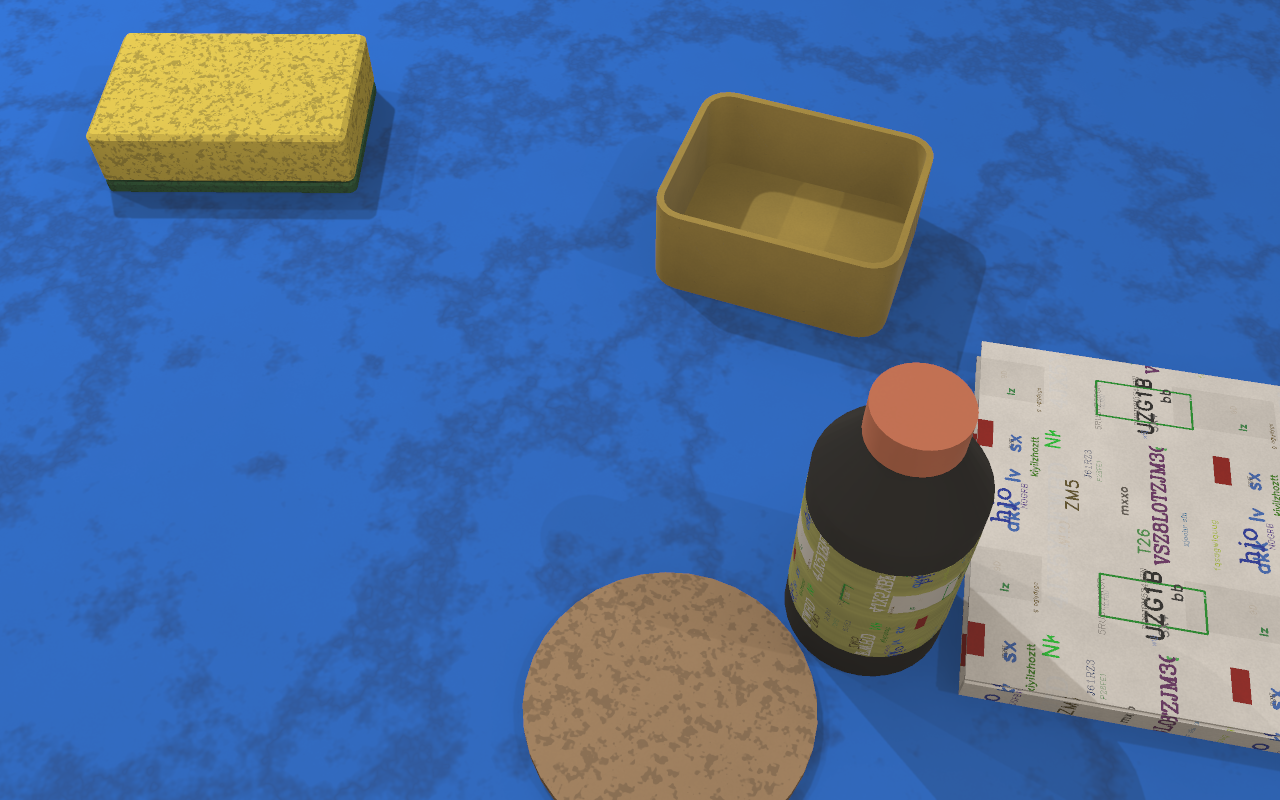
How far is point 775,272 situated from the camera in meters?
0.499

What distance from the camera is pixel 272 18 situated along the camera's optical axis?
634mm

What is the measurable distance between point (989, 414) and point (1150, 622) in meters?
0.095

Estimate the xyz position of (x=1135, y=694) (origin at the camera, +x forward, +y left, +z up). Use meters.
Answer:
(0.410, -0.160, -0.095)

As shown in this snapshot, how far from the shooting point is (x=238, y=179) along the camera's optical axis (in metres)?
0.553

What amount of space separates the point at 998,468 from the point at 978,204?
147 mm

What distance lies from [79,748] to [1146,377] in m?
0.401

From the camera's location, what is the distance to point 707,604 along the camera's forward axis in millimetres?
436

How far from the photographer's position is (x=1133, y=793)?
1.318ft

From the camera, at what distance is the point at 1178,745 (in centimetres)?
41.1

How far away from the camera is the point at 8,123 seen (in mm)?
588

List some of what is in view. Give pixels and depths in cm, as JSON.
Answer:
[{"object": "sponge", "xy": [235, 113], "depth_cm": 54.3}, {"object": "bottle", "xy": [889, 522], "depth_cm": 35.8}]

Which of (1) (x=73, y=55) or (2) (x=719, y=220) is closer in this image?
(2) (x=719, y=220)

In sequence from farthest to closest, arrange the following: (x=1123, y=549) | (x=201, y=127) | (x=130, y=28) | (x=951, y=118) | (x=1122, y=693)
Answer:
(x=130, y=28), (x=951, y=118), (x=201, y=127), (x=1123, y=549), (x=1122, y=693)

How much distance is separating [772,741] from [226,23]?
0.446 metres

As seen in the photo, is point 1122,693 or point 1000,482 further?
point 1000,482

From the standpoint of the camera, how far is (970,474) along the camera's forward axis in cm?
36.0

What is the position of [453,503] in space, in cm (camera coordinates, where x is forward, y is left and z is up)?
(46.5, 6.8, -3.8)
